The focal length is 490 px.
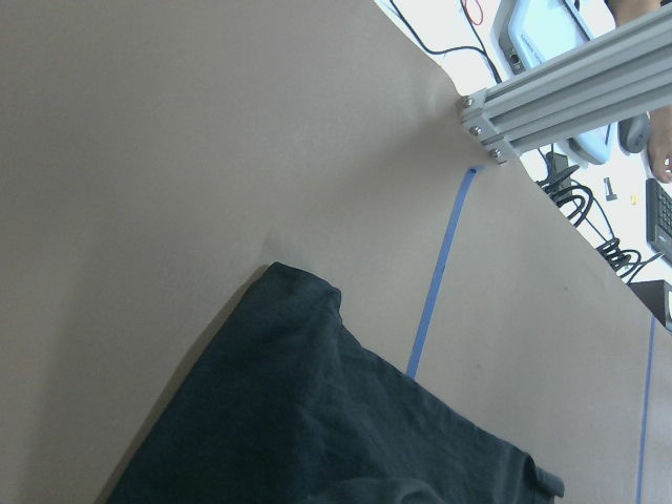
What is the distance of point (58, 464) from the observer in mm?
217

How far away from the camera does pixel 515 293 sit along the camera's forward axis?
454mm

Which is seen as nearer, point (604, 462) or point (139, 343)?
point (139, 343)

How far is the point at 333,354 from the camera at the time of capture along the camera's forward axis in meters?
0.287

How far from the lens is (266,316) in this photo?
10.50 inches

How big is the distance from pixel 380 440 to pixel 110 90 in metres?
0.255

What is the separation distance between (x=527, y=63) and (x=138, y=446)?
69.7 centimetres

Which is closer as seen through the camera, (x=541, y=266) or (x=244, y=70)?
(x=244, y=70)

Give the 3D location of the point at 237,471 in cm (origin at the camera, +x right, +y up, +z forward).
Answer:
(-5.0, -11.1, 24.9)

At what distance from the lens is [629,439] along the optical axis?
21.79 inches

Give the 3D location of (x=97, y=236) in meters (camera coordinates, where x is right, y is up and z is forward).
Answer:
(-0.118, 0.009, 0.241)

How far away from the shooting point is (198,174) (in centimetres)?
27.8

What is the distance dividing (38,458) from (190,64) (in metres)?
0.219

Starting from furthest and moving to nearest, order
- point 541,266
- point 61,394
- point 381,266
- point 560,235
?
point 560,235 → point 541,266 → point 381,266 → point 61,394

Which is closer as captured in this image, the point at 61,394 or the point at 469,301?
the point at 61,394

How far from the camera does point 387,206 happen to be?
368 millimetres

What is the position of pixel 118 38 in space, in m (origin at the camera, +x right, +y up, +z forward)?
(-0.118, 0.117, 0.262)

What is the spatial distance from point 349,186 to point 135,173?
146mm

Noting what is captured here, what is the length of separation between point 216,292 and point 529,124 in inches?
11.67

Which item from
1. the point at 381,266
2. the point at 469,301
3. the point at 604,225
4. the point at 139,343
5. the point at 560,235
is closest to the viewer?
the point at 139,343

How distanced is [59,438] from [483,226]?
13.93 inches

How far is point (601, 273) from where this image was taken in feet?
1.858

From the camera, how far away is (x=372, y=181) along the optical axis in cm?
36.2
